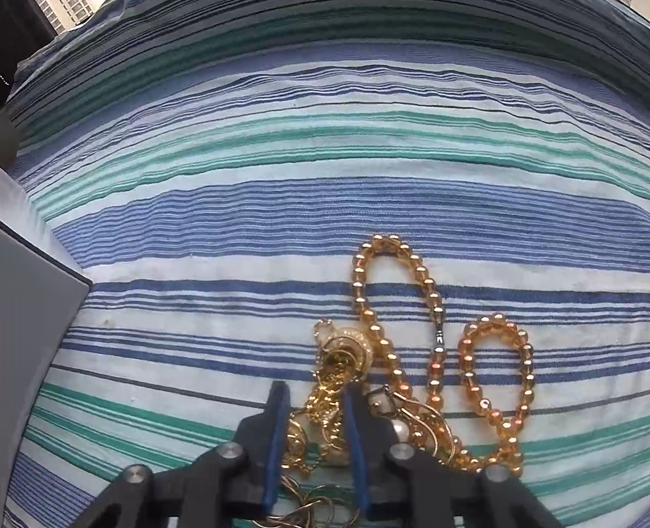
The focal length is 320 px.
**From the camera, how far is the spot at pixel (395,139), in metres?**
I'd say 0.181 m.

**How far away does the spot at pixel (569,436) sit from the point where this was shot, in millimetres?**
Looks like 93 mm.

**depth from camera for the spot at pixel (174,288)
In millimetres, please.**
About 156 mm.

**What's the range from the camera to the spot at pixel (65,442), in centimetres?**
I'd estimate 12.1 cm.

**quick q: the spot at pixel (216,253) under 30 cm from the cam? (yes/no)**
Yes

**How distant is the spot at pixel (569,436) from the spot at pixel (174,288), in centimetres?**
Around 21.3 cm.

